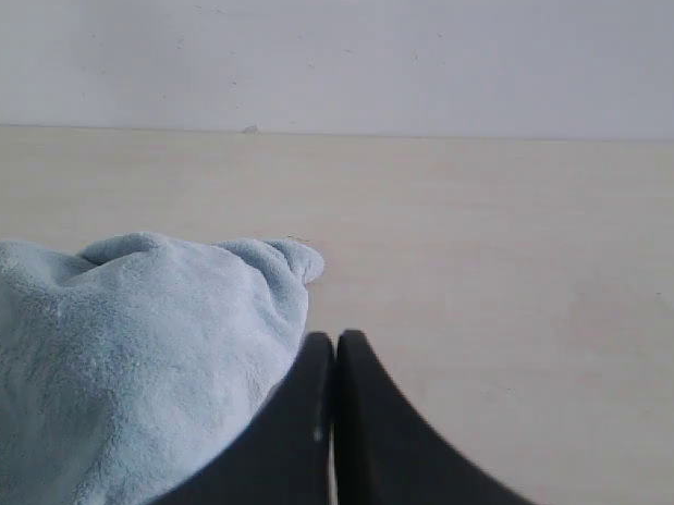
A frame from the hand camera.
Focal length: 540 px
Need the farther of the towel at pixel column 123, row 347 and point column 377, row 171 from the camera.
Point column 377, row 171.
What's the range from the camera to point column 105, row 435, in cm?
Around 23.6 centimeters.
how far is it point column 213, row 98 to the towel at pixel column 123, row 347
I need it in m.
Around 0.453 meters.
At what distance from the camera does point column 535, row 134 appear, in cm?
Around 62.7 centimeters.
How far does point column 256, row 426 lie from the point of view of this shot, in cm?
Around 8.0 centimeters.
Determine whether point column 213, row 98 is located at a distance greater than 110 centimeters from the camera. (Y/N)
N.
